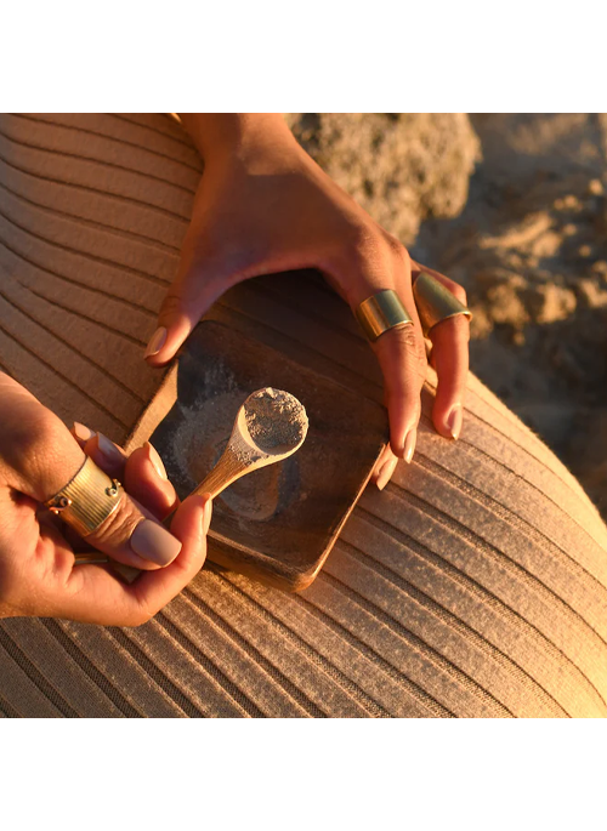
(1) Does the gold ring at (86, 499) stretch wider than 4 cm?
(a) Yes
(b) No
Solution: (b) No
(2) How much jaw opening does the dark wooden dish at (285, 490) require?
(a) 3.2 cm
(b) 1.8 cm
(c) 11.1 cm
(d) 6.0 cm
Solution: (c) 11.1 cm
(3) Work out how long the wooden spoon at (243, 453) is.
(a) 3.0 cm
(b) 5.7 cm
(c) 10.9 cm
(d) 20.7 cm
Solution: (c) 10.9 cm
